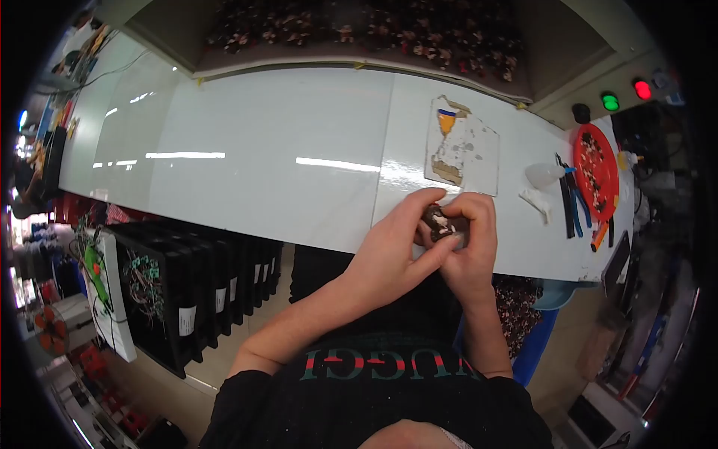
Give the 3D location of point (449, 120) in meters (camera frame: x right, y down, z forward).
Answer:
(0.118, -0.140, 0.251)

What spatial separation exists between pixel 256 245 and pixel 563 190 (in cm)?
84.1

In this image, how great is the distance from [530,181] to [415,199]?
20.7cm

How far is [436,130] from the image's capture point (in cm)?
25.8

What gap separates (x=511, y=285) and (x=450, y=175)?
22.83 inches

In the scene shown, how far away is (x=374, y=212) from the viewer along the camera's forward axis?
10.81 inches

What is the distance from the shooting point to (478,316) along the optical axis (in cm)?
23.8

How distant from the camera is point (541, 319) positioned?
620 millimetres

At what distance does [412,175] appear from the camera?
0.880ft

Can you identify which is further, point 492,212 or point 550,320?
point 550,320

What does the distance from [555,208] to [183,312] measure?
28.42 inches

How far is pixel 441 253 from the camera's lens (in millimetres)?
211

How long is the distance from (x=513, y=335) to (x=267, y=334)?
0.832m

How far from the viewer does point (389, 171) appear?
0.885 feet

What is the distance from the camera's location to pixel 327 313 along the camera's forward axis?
233 mm

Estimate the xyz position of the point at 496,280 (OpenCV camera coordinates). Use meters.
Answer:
(0.444, 0.154, 0.617)

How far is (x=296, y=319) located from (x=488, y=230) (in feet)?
0.759

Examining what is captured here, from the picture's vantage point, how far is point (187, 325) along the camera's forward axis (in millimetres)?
374

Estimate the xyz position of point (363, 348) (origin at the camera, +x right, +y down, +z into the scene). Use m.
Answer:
(0.009, 0.138, 0.244)
